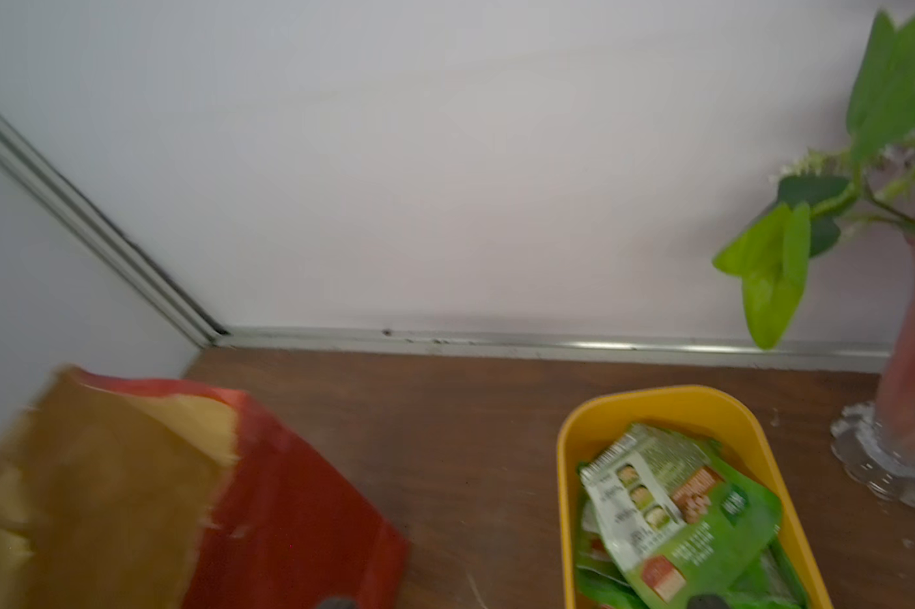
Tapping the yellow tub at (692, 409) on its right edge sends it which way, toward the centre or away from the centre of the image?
toward the centre
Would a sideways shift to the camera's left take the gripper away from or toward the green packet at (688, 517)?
away from
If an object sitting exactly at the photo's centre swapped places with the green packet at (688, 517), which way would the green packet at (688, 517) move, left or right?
left
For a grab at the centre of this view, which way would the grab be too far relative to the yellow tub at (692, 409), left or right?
left
